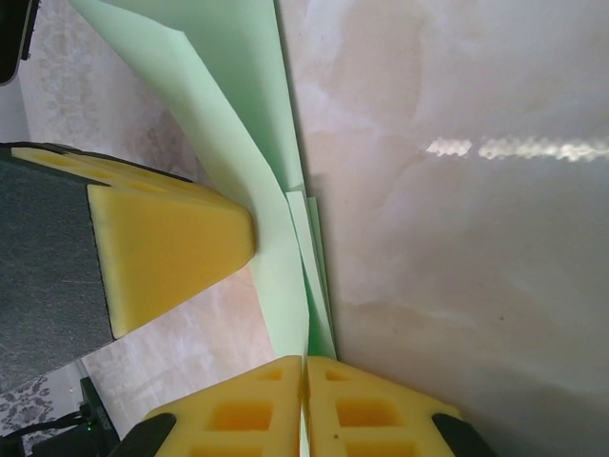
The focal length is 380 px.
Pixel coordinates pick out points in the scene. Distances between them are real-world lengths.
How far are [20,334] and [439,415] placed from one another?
0.259ft

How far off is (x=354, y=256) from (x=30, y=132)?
0.556 metres

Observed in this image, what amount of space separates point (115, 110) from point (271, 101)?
140mm

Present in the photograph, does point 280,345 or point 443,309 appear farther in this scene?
point 280,345

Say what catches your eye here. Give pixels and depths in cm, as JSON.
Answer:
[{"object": "paper", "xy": [286, 287], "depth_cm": 9.5}]

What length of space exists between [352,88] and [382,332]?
0.162 feet

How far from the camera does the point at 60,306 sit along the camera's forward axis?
0.234 ft

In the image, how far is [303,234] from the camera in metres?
0.087

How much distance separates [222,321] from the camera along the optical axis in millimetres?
133

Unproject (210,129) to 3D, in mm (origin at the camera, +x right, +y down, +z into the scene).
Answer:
(-26, -28, 103)

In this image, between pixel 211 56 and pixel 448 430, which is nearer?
pixel 448 430

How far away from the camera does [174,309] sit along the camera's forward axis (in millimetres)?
171

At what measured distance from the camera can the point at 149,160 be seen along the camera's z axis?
0.164m

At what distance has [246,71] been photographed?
90mm

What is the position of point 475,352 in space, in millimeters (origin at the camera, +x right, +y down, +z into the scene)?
(28, 20, 62)

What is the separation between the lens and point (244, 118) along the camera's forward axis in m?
0.094

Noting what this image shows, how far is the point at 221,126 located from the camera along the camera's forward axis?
9.9 cm

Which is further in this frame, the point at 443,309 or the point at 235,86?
the point at 235,86
